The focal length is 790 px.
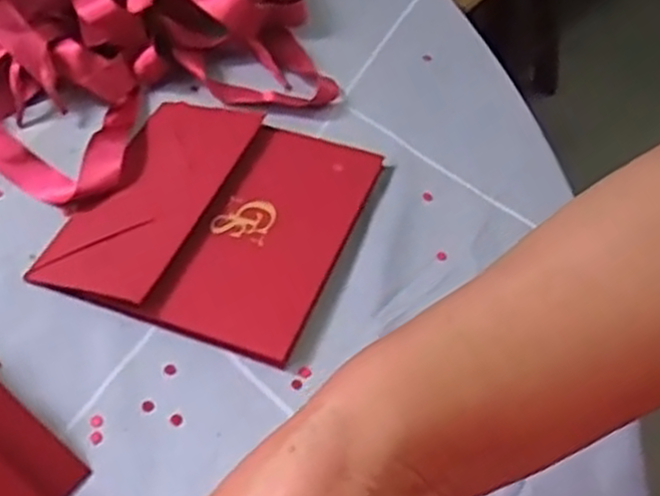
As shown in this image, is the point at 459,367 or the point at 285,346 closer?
the point at 459,367

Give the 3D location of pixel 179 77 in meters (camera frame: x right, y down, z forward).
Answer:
(-0.092, -0.104, 0.485)

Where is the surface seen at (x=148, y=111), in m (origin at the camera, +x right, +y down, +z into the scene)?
(-0.107, -0.080, 0.469)

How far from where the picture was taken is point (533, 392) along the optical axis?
22.1 centimetres

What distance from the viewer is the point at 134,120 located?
1.503 ft

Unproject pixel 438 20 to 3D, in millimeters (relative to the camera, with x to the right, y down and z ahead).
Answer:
(73, -153, 533)

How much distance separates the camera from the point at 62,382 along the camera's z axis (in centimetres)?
35.1

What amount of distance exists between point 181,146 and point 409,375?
26.3cm

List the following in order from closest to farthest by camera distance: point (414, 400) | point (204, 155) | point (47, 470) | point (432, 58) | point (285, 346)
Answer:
point (414, 400) → point (47, 470) → point (285, 346) → point (204, 155) → point (432, 58)

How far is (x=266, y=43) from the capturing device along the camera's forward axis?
1.665ft

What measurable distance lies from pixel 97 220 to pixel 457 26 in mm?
273

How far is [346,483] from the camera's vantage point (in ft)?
0.660

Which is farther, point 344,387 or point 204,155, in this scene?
point 204,155

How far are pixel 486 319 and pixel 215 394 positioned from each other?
0.166 metres

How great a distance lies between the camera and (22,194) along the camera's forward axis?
0.425 metres

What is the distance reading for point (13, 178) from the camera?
428mm

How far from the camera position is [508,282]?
0.742 feet

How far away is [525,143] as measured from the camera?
45.3cm

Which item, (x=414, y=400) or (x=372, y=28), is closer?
(x=414, y=400)

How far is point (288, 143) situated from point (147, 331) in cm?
13.9

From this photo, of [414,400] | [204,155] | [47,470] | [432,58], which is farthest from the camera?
[432,58]

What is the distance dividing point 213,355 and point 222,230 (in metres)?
0.070

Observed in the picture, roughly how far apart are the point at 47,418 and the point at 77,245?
9.4 centimetres
